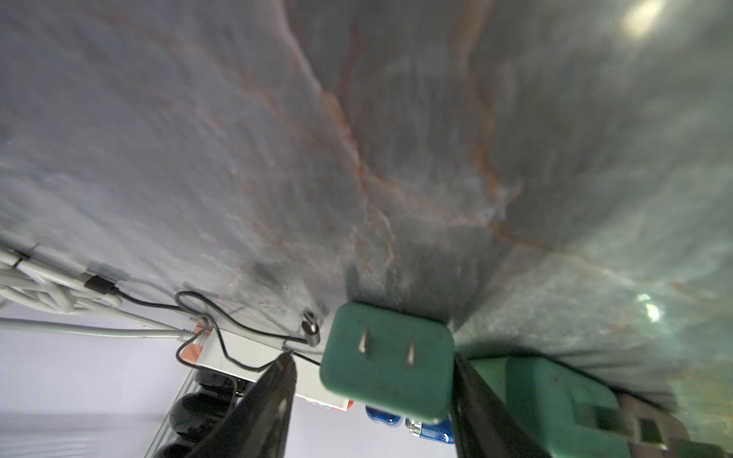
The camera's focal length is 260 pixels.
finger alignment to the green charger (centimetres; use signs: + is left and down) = (-0.7, -1.6)
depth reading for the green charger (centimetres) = 8.2
